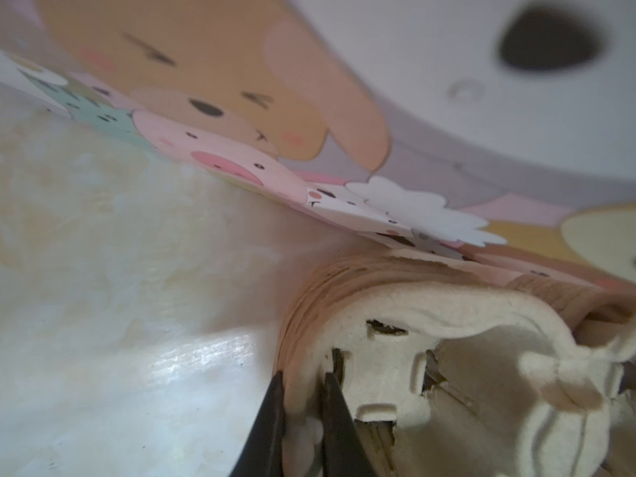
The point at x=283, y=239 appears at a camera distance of 15.2 cm.
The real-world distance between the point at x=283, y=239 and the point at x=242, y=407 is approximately 9.3 cm.
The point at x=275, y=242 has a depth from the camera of 15.0 cm.
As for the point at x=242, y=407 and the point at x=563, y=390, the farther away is the point at x=242, y=407.
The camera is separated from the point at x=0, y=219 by 11.1 cm.
